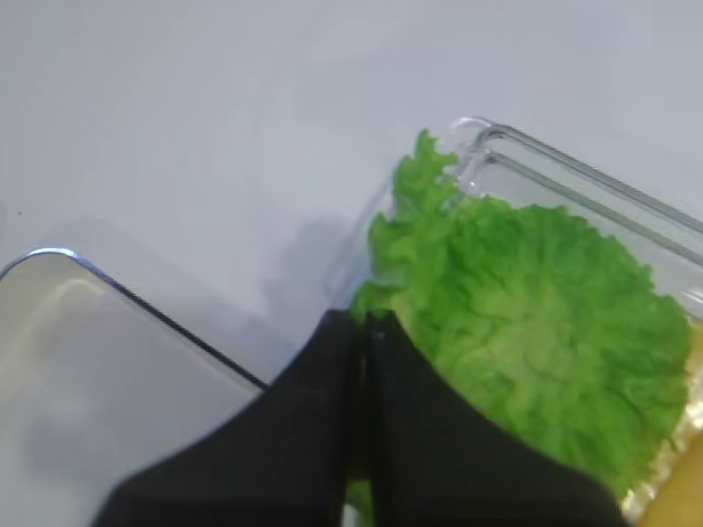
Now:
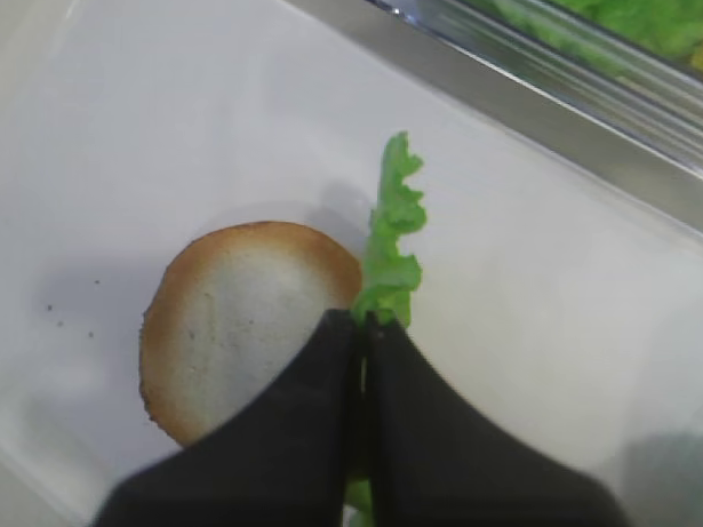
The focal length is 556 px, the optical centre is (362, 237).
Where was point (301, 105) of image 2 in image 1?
hidden
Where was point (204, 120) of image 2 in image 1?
hidden
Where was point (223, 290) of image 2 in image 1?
out of view
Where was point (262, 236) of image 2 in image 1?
out of view
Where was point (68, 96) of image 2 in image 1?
[23, 461]
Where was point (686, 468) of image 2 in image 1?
out of view
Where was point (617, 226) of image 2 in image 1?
out of view
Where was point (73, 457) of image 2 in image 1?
out of view
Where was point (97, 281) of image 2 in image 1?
out of view
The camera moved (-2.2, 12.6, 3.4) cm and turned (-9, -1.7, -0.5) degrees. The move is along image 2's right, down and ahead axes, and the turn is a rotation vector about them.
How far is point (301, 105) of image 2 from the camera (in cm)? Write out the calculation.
Match in image 1: hidden, so can't triangulate
Depth ≈ 23.6 cm
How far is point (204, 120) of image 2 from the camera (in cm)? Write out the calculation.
Match in image 1: hidden, so can't triangulate
Depth ≈ 24.3 cm
